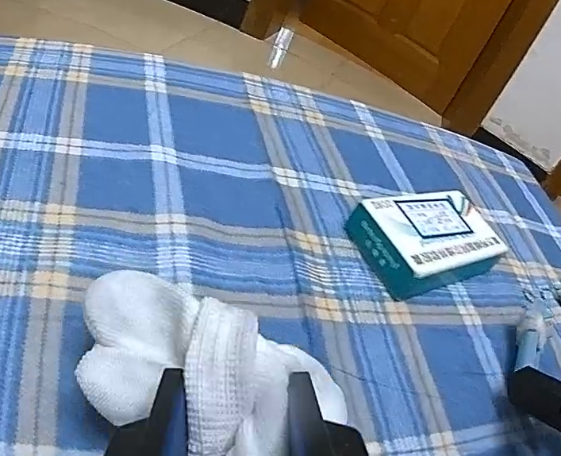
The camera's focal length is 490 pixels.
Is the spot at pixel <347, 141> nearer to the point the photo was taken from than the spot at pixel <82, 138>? No.
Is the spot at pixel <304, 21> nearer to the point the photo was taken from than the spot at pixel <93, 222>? No.
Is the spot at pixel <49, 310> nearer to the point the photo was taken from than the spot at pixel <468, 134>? Yes.
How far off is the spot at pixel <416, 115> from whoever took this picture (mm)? 1847 mm.
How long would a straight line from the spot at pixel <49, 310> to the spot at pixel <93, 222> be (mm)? 47 mm.
